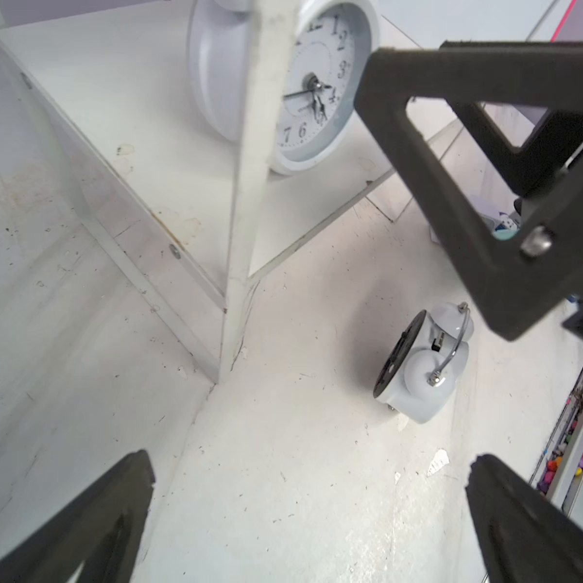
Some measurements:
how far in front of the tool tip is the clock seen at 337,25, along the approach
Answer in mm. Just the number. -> 118
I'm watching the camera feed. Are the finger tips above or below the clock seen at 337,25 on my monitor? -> below
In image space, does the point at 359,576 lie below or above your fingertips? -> below
